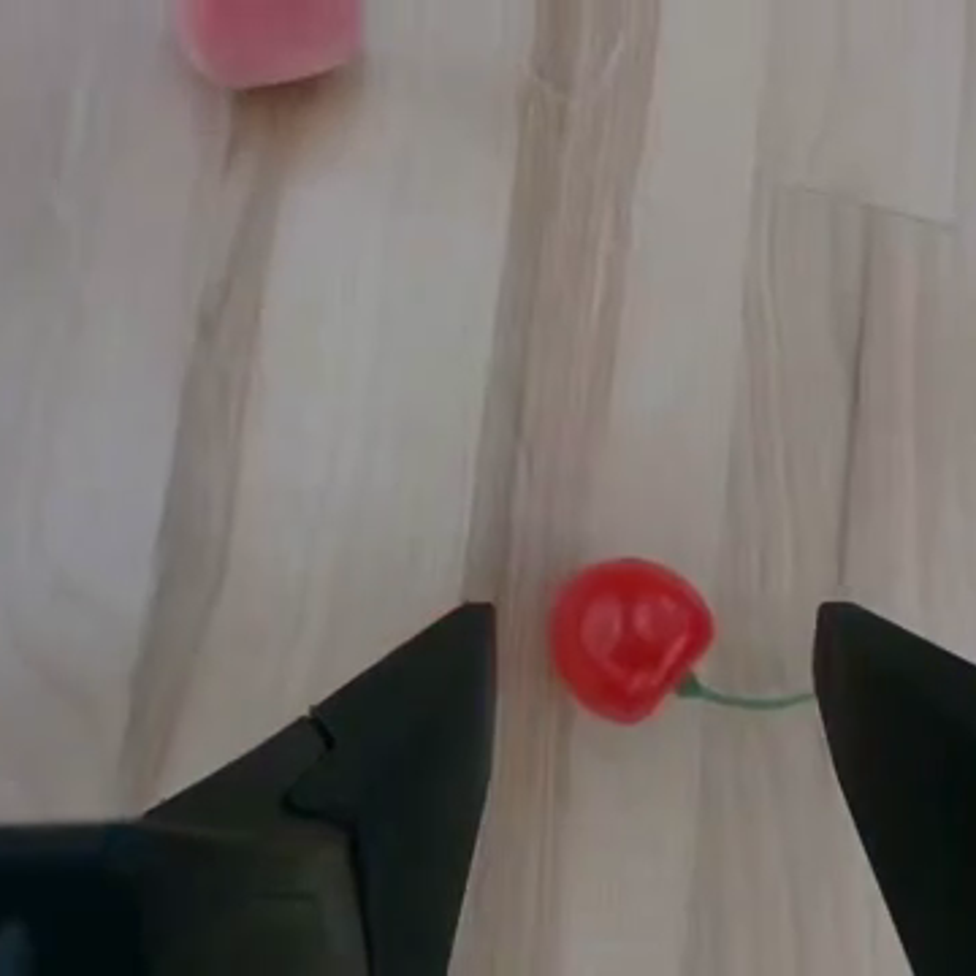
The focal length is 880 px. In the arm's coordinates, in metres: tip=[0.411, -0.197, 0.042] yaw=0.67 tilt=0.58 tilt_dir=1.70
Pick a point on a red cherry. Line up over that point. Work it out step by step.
Red cherry: at (627, 643)
Spot straight below the gripper: (591, 644)
Offset right in the picture ≈ 0.005 m
Offset up in the picture ≈ 0.000 m
Picture right, in the arm's axes = (cos(yaw), sin(yaw)) = (cos(0.67), sin(0.67)) = (0.784, 0.621)
Picture up, in the arm's axes = (-sin(yaw), cos(yaw)) = (-0.621, 0.784)
Move = offset right · picture right + offset up · picture up = 0.005 · (0.784, 0.621) + 0.000 · (-0.621, 0.784) = (0.004, 0.003) m
New position = tip + move = (0.411, -0.197) + (0.004, 0.003) = (0.415, -0.194) m
Length of the move = √(0.004² + 0.003²) = 0.005 m
Lined up already (within 0.02 m)? 0.005 < 0.02, so yes
